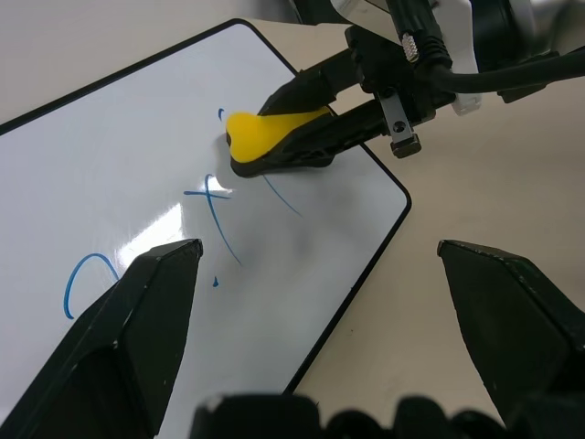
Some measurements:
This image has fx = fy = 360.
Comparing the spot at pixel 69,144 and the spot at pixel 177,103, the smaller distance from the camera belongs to the spot at pixel 69,144.
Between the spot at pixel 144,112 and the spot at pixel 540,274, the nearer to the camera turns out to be the spot at pixel 540,274.
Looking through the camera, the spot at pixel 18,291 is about 16 cm away.
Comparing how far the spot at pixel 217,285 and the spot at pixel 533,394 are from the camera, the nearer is the spot at pixel 533,394.
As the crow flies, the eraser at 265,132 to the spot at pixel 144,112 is 7 cm.
